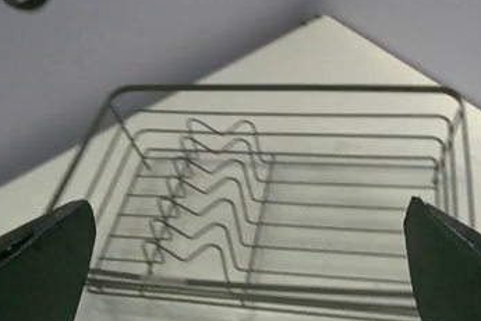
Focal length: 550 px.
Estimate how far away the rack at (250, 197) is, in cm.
67.6
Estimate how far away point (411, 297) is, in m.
0.54
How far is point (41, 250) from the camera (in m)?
0.12
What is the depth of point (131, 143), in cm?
71.1
